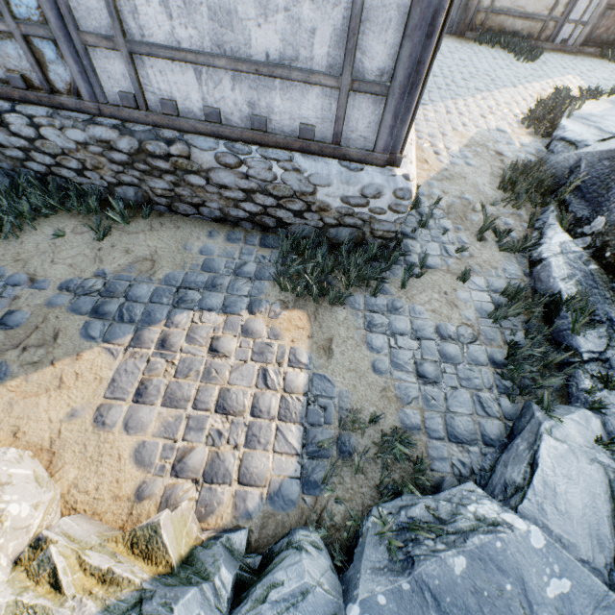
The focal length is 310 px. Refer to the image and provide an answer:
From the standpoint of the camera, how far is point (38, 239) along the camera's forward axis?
3.53 meters

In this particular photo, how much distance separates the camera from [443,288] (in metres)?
3.60

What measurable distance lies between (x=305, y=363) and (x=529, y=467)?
75.9 inches

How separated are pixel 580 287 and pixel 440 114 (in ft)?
15.4

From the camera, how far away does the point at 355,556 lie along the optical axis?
1986mm

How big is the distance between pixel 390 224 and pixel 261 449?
265cm

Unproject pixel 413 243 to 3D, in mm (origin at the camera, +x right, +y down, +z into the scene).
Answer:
(1383, -832, 4004)

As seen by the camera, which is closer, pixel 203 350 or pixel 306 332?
pixel 203 350

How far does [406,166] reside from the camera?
3182mm

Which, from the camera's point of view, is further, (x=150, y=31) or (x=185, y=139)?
(x=185, y=139)

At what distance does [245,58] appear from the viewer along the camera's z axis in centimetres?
263

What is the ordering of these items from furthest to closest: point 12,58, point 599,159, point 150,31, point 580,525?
point 599,159
point 12,58
point 150,31
point 580,525

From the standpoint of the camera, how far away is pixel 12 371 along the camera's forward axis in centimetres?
266

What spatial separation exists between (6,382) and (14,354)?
274mm

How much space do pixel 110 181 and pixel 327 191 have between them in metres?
2.63

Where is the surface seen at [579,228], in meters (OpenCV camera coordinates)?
(3.69, -1.07, 4.16)

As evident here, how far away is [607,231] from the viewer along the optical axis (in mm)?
3818

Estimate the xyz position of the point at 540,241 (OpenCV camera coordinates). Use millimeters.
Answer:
(3090, -873, 4078)

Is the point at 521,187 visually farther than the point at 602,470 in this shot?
Yes

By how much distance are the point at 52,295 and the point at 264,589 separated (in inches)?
127

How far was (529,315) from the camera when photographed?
347 cm

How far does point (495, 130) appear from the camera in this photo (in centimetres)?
610

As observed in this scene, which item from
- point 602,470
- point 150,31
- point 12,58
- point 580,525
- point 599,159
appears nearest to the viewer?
point 580,525
